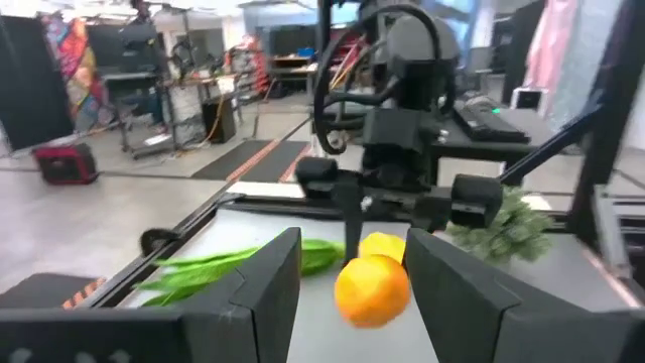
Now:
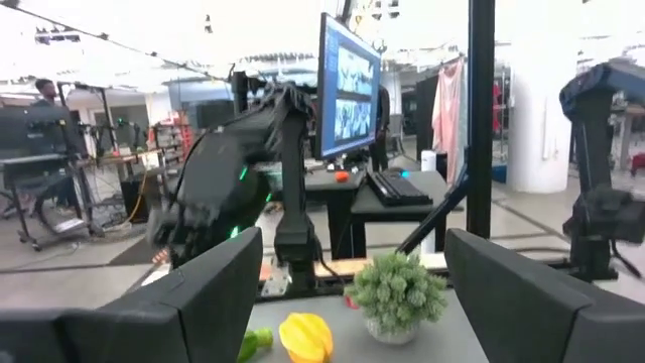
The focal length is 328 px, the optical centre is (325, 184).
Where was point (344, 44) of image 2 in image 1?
out of view
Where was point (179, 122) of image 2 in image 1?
[253, 47]
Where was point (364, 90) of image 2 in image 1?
[464, 6]
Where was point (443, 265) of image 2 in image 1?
[539, 208]
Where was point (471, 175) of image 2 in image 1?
[606, 104]
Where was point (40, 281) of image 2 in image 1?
[138, 186]
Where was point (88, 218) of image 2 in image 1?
[173, 135]
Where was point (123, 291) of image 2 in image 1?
[205, 201]
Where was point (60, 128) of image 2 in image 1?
[150, 48]
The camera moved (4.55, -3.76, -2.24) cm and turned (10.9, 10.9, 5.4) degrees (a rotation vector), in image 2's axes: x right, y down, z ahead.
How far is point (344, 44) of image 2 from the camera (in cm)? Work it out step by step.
In image 1: out of view, so can't triangulate
Estimated depth: about 102.2 cm
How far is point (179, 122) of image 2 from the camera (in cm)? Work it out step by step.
In image 1: (253, 47)
Lens distortion: small
Corrected for the turn = (253, 47) rotated by (-10.9, -10.9, -5.4) degrees = (180, 120)
Shift in y = 120 - 122 = -2 px, too small to triangulate
Estimated depth: about 490.4 cm
